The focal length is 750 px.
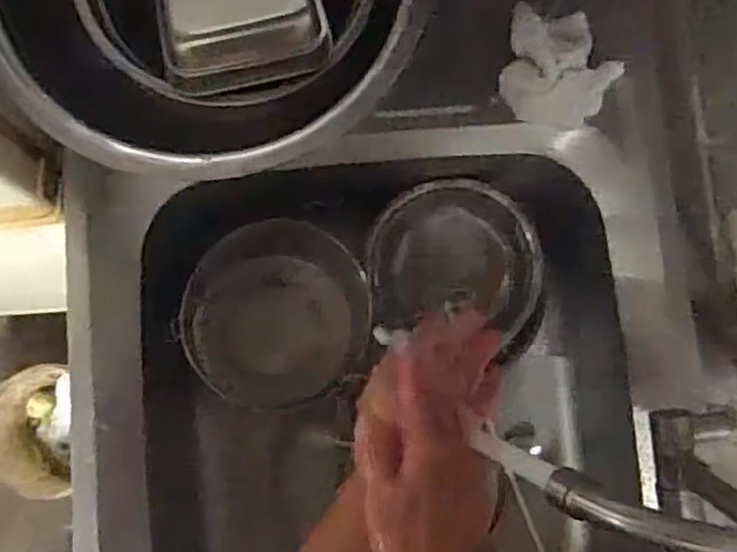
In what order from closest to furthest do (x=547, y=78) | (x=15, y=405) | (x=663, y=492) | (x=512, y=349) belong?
(x=663, y=492) → (x=547, y=78) → (x=512, y=349) → (x=15, y=405)

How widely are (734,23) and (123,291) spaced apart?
1.739 feet

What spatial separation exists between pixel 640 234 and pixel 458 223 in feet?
0.595

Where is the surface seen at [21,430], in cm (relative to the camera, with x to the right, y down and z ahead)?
(-59.5, 26.5, 128.6)

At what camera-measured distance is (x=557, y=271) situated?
757mm

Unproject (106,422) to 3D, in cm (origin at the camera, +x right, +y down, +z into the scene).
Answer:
(-21.1, 11.8, 60.4)

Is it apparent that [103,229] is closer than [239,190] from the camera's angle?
Yes

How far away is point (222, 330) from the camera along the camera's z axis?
2.420 feet

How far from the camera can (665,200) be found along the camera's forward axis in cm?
61.8

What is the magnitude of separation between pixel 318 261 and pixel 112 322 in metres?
0.222

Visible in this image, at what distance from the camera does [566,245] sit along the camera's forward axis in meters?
0.749

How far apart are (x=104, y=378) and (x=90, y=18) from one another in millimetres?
284

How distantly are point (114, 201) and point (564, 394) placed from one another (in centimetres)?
46.6

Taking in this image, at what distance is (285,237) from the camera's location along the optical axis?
2.464 ft

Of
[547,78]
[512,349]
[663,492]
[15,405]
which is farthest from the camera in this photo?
[15,405]

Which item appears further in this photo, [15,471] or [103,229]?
[15,471]

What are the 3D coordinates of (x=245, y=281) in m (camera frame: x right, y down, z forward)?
(-0.121, 0.005, 0.742)

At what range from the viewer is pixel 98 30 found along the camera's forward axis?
0.579 m

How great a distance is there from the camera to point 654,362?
61.7 centimetres

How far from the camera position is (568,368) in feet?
2.472

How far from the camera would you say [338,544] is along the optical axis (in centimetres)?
44.2

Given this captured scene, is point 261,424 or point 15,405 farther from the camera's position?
point 15,405

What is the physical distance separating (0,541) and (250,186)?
101.0 centimetres
